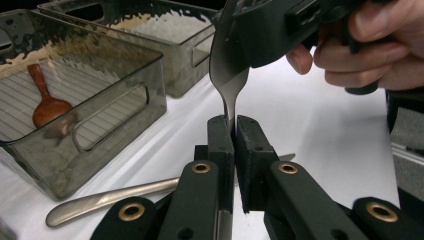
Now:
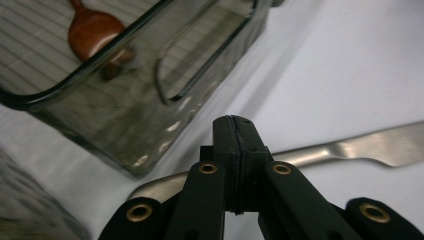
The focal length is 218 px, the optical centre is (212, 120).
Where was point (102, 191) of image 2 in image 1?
[34, 210]
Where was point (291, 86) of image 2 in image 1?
[173, 145]
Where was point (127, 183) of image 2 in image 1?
[51, 204]
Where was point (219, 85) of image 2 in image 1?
[128, 145]
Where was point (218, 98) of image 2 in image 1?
[126, 153]
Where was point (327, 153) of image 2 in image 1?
hidden
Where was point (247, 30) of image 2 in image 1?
[146, 113]
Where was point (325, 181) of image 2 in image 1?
hidden
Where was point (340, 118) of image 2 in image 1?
hidden
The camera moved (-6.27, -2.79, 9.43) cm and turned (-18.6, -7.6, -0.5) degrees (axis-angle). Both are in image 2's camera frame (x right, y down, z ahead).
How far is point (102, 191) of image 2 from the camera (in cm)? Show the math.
In image 1: (34, 210)
Lens distortion: small
Corrected for the turn = (34, 210) rotated by (18.6, 7.6, 0.5) degrees = (87, 129)
Shift in y = 129 − 191 = -62 px
Pixels from centre = 129 − 120 = 9 px
Depth = (focal length × move down − pixels from centre × move ahead) ÷ shift = (218 × (-2.79) − 9 × 9.43) ÷ (-62) = (-608.22 − 84.87) ÷ (-62) = -693.09 ÷ (-62) = 11.2 cm
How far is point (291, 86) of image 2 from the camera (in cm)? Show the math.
In image 1: (173, 145)
Lens distortion: small
Corrected for the turn = (173, 145) rotated by (18.6, 7.6, 0.5) degrees = (202, 73)
Shift in x = 202 − 291 = -89 px
Pixels from centre = 202 − 212 = -10 px
Depth = (focal length × move right − pixels from centre × move ahead) ÷ shift = (218 × (-6.27) − (-10) × 9.43) ÷ (-89) = (-1366.86 − (-94.3)) ÷ (-89) = -1272.56 ÷ (-89) = 14.3 cm
